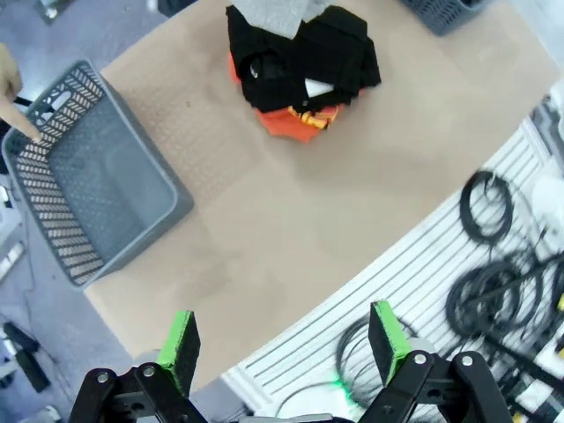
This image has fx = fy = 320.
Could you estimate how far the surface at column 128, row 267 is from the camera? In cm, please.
50.8
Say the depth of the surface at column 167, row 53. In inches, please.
20.3
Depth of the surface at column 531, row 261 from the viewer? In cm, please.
65.4
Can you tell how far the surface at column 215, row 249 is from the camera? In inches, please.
20.1
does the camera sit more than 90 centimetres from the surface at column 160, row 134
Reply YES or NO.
NO
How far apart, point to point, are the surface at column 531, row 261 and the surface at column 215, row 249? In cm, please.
79.2
